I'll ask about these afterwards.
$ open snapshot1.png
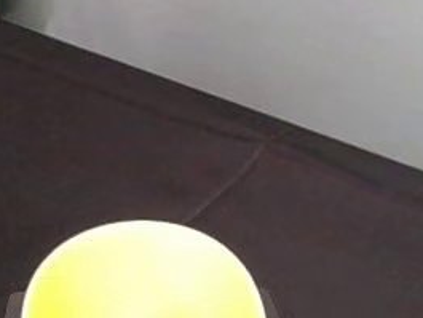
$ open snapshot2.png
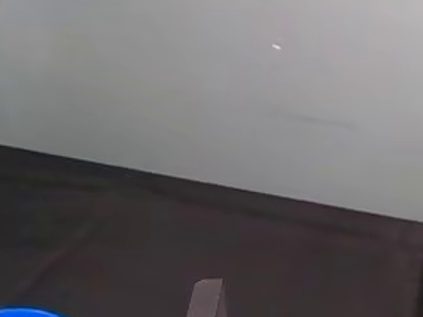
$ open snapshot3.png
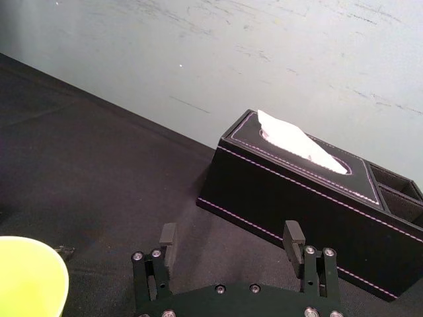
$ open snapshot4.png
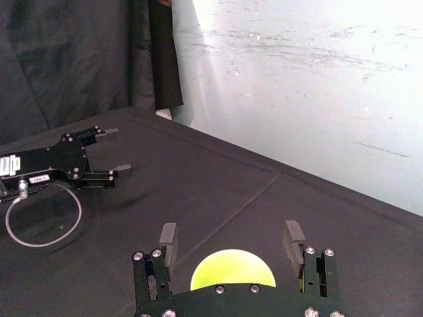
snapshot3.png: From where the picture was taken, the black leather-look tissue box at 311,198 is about 0.259 metres away.
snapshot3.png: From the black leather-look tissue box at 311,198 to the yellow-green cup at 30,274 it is 0.231 metres.
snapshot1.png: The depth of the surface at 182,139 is 0.471 metres.
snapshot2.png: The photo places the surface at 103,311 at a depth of 0.374 metres.
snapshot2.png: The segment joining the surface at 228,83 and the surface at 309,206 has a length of 0.325 metres.
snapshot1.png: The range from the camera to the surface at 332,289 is 0.356 metres.
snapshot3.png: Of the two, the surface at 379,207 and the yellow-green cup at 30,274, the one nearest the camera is the yellow-green cup at 30,274.
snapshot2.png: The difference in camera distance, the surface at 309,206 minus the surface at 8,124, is -0.484 metres.
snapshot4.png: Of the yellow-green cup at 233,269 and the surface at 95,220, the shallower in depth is the yellow-green cup at 233,269.
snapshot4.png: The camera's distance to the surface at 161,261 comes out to 0.151 metres.
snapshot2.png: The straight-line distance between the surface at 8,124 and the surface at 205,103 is 0.341 metres.
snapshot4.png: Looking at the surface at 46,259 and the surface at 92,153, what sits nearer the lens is the surface at 46,259.
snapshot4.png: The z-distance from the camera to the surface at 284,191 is 0.429 metres.
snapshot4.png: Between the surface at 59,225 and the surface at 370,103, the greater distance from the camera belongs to the surface at 370,103.
